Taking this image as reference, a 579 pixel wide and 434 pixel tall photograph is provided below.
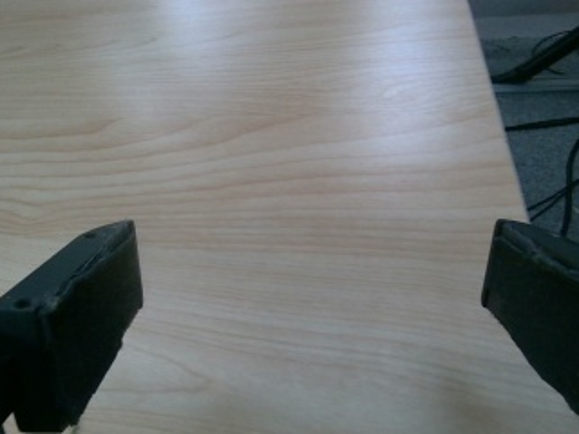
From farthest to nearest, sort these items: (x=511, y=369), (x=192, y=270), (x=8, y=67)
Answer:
1. (x=8, y=67)
2. (x=192, y=270)
3. (x=511, y=369)

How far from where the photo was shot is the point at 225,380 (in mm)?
121

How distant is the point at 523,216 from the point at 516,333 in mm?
77

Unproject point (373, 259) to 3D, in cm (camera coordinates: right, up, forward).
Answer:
(3.0, -1.5, 14.2)

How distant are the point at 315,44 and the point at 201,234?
15.4 cm

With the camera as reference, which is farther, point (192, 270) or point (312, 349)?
point (192, 270)

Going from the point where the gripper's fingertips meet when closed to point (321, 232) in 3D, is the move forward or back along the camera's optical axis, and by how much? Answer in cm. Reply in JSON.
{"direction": "forward", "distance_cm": 4.0}

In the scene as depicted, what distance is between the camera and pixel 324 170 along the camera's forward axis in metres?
0.174

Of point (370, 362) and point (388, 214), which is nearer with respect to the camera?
point (370, 362)

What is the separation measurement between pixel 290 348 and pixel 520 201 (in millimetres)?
102

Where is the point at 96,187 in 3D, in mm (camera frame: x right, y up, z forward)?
(-93, 14, 186)

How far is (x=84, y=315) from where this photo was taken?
0.068 meters

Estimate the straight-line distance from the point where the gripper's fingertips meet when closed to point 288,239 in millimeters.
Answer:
41

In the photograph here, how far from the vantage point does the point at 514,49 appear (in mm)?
1446

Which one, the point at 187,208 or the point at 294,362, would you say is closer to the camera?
the point at 294,362

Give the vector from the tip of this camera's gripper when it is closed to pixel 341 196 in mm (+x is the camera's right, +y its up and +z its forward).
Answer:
(15, 15, 51)

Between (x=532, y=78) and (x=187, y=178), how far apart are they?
147.9cm

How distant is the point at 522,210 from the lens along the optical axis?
0.484 ft

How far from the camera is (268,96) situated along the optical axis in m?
0.217

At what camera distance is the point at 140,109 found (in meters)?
0.226

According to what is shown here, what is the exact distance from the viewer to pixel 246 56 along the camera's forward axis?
24.8 cm

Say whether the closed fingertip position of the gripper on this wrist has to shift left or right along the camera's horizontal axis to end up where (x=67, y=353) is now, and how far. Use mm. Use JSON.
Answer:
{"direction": "left", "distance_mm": 43}

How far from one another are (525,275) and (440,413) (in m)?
0.051

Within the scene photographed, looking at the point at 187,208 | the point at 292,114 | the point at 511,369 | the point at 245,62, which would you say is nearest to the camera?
the point at 511,369

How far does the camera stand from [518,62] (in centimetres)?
138.5

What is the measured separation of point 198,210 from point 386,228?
78mm

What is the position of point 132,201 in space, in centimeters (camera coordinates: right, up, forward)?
(-7.1, 0.7, 17.7)
